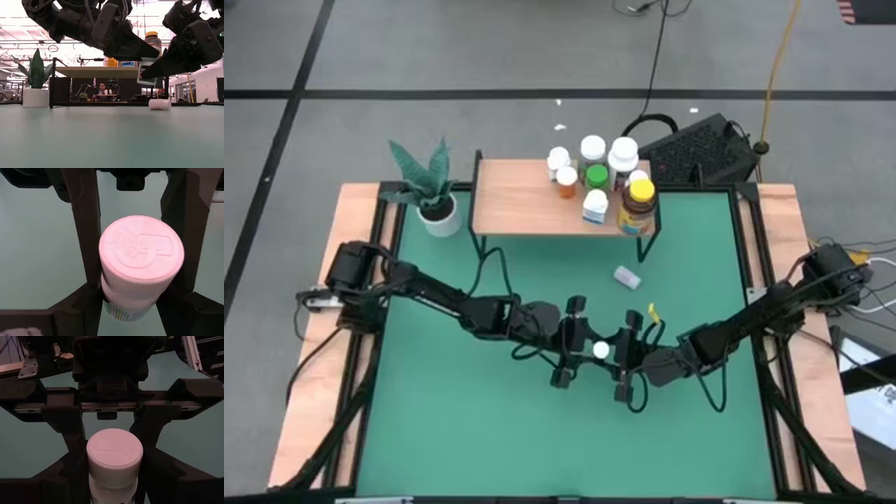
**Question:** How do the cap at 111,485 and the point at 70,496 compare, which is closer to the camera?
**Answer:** The point at 70,496

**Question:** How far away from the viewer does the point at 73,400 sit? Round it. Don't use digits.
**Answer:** Four inches

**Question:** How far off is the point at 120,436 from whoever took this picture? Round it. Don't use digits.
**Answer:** Four inches

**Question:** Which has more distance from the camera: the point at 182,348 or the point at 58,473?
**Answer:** The point at 182,348

